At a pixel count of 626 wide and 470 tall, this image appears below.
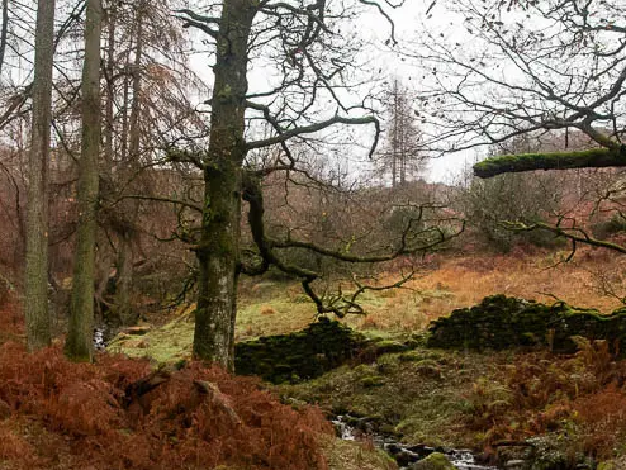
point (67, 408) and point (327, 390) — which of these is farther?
point (327, 390)

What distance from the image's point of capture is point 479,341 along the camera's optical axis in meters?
21.0

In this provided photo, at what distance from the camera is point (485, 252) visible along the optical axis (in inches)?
1172

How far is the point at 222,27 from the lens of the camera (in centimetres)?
1385

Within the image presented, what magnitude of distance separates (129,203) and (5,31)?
20.4 ft

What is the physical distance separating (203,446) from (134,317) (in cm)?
1942

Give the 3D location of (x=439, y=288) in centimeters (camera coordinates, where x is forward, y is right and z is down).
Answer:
(2498, 388, 167)

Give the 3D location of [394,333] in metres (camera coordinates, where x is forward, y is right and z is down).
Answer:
(22.38, 2.27, 2.76)

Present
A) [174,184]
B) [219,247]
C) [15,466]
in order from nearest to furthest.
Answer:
1. [15,466]
2. [219,247]
3. [174,184]

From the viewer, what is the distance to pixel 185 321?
25.3 m

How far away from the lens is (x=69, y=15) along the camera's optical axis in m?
14.7

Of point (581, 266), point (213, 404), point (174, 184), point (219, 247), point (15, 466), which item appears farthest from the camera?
point (581, 266)

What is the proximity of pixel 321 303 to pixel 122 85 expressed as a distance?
19.8 feet

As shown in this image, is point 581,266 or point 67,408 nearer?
point 67,408

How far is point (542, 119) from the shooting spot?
9.36 metres

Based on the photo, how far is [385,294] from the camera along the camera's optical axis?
80.2ft

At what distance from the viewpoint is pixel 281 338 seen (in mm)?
22663

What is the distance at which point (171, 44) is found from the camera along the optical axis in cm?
1506

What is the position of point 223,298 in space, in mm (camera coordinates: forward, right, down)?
(13895, -1542, 1103)

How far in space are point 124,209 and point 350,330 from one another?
278 inches

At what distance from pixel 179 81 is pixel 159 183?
214 centimetres

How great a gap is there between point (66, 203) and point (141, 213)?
500 centimetres

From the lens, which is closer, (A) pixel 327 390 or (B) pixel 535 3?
(B) pixel 535 3
